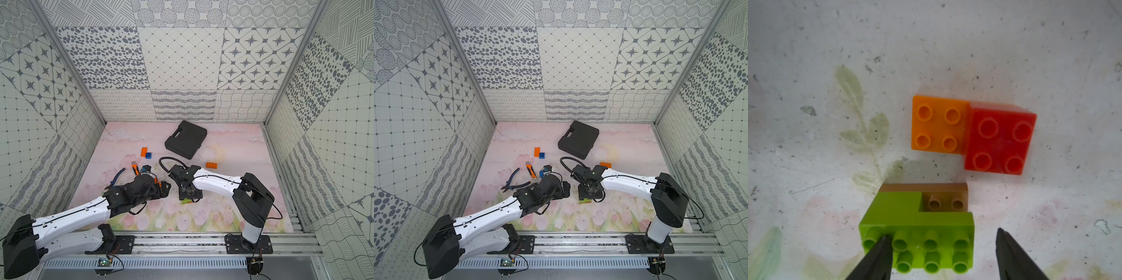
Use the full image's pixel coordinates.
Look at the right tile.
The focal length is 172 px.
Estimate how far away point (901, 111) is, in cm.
11.1
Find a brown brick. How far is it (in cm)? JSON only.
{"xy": [946, 203], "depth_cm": 11.8}
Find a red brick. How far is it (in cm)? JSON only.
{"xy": [1000, 138], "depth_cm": 8.4}
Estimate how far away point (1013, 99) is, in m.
0.108
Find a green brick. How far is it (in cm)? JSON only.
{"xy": [917, 233], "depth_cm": 9.2}
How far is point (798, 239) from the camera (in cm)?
14.8
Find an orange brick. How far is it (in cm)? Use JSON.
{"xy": [938, 125], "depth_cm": 10.2}
